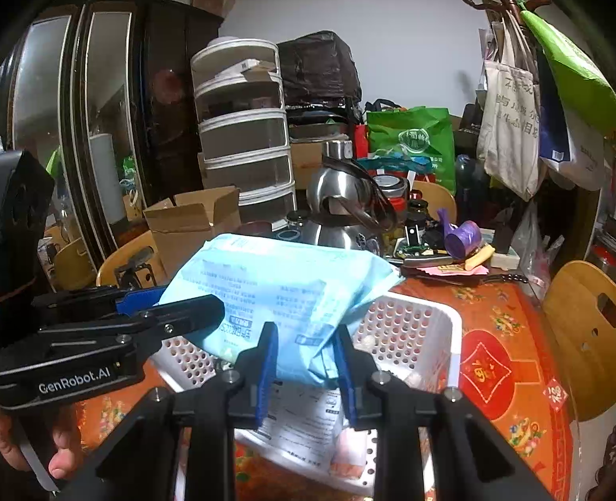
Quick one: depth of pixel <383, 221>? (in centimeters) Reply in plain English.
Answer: Pixel <383, 221> has a depth from the camera of 37.8 centimeters.
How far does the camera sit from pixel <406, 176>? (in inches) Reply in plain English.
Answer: Relative to the camera, pixel <406, 176> sits at a depth of 36.0 inches.
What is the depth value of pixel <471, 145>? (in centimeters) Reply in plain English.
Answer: From the lens, pixel <471, 145> is about 82.3 centimeters away.
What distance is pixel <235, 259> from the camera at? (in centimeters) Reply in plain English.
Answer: Pixel <235, 259> is at a depth of 14.5 centimeters.
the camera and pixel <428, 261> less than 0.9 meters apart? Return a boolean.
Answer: true
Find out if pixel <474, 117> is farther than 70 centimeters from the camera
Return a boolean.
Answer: true
